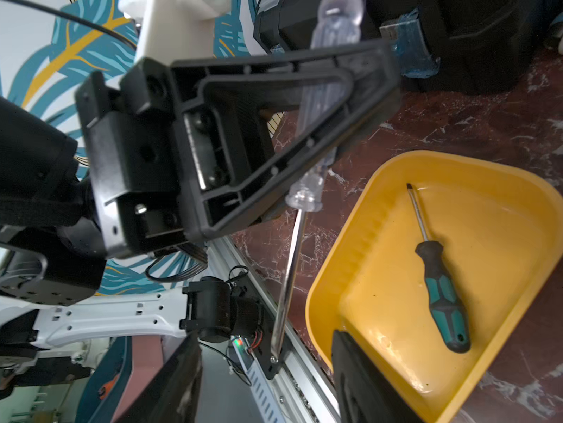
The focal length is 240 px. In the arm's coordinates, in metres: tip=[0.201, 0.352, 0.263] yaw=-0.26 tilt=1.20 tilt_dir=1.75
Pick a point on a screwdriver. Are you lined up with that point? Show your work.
Screwdriver: at (448, 310)
Going straight down, the gripper lands at: (447, 355)
Offset right in the picture: about 0.020 m
Offset up in the picture: about 0.034 m
Picture right, in the arm's axes = (cos(yaw), sin(yaw)) = (cos(-0.26), sin(-0.26)) = (0.966, -0.257)
Picture up, in the arm's axes = (-sin(yaw), cos(yaw)) = (0.257, 0.966)
Move = offset right * picture right + offset up * picture up = 0.020 * (0.966, -0.257) + 0.034 * (0.257, 0.966) = (0.028, 0.028) m
Goal = tip + move = (0.201, 0.352) + (0.028, 0.028) = (0.229, 0.380) m
Distance to move = sqrt(0.028^2 + 0.028^2) = 0.040 m
Lined up (within 0.02 m)? 0.040 >= 0.02, so no
